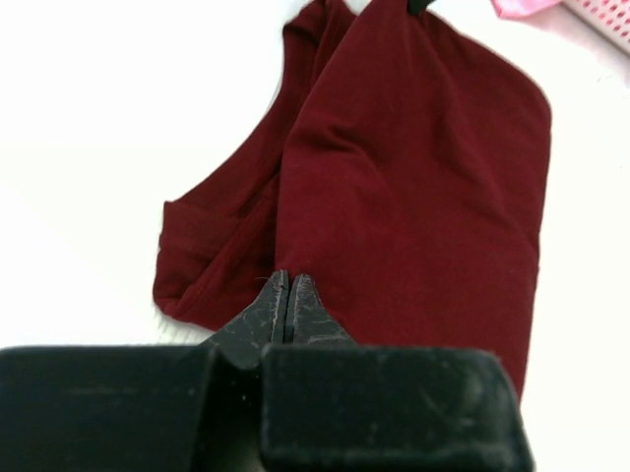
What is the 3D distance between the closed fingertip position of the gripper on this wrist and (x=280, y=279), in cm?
1.5

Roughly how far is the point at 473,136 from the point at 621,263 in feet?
0.632

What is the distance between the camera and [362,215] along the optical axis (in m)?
0.206

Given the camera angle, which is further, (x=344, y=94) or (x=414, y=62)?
(x=414, y=62)

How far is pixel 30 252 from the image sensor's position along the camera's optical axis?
0.592 ft

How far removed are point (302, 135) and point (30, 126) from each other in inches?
5.57

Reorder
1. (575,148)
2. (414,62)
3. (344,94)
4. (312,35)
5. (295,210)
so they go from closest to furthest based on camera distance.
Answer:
1. (295,210)
2. (344,94)
3. (414,62)
4. (312,35)
5. (575,148)

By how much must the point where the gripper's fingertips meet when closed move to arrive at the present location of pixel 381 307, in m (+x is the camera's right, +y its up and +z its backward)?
(0.044, -0.018, -0.051)

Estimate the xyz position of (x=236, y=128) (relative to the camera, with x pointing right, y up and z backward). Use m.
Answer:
(-0.044, 0.069, -0.239)

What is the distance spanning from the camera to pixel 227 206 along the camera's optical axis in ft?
0.689

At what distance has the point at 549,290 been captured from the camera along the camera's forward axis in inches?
11.32

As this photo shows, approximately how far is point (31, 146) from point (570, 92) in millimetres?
451

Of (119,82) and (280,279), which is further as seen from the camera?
(119,82)

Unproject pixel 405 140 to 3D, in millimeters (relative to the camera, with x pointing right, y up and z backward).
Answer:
(59, 61, -236)

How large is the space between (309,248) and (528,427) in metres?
0.193

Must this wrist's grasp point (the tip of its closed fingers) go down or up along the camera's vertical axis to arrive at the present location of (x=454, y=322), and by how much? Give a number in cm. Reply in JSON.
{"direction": "down", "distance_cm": 2.9}

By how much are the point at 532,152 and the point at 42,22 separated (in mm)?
323

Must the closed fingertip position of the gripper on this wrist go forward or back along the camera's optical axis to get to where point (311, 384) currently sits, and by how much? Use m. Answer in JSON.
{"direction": "back", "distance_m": 0.117}

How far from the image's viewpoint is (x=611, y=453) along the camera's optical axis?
0.856 ft

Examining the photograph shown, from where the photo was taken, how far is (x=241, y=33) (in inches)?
10.34

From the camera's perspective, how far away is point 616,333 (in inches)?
11.72

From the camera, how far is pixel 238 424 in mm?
55

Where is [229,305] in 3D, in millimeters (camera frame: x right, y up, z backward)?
(-38, -32, -191)

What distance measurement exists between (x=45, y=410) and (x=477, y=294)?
0.228 m

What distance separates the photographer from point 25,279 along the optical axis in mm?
176

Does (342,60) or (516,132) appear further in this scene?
(516,132)

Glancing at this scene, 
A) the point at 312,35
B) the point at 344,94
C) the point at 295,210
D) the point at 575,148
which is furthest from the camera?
the point at 575,148
